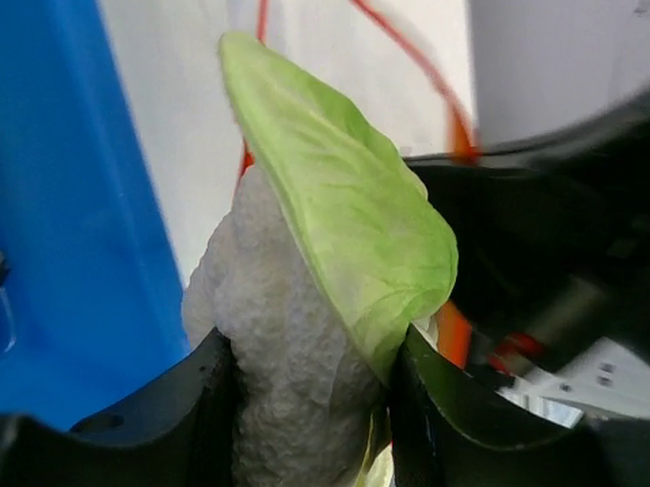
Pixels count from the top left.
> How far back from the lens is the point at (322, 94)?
0.096 m
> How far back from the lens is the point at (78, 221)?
0.219 m
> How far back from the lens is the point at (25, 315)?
0.274 m
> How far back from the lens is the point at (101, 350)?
0.250 m
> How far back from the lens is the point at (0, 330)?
0.271 m
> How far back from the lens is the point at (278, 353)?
0.102 m
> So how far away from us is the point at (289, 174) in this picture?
0.090 m
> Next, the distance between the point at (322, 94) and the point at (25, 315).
0.247 m
